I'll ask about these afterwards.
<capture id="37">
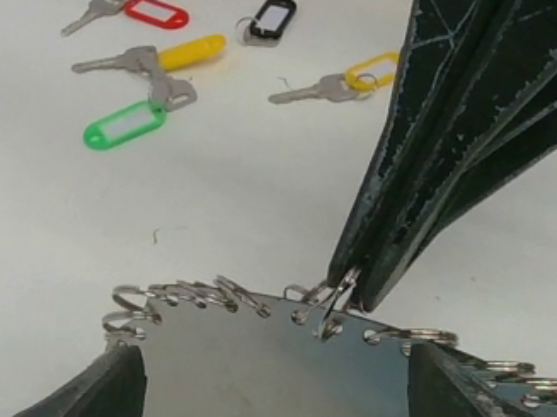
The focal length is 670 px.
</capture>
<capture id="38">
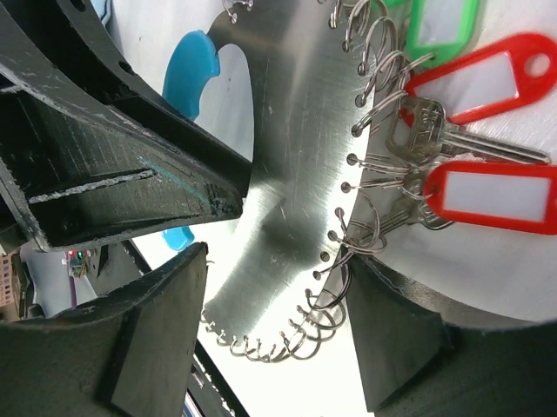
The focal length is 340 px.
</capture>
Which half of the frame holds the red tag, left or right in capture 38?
right
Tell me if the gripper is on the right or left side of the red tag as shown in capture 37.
right
